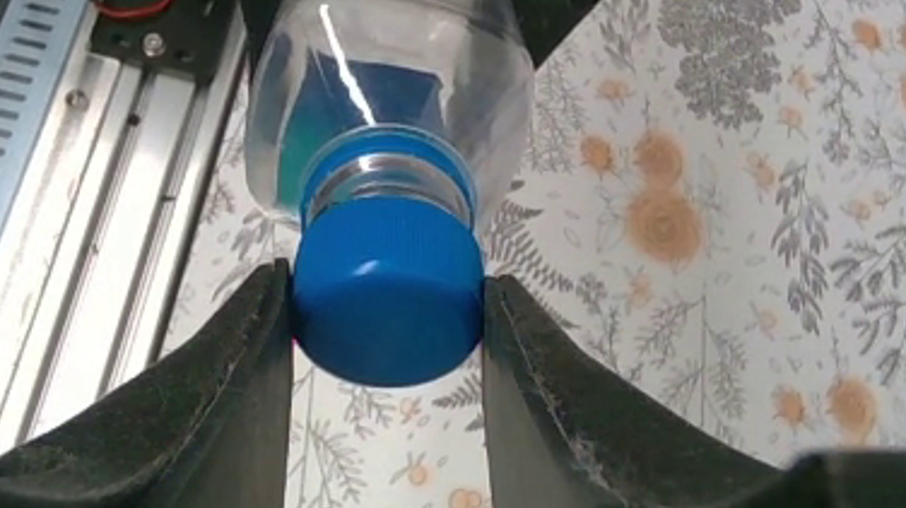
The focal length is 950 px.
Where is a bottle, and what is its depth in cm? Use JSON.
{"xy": [389, 104], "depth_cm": 17.6}
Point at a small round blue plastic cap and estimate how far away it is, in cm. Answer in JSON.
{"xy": [389, 266], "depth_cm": 13.3}
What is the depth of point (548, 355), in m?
0.107
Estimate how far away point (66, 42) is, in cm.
52.4
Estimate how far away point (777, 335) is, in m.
0.534
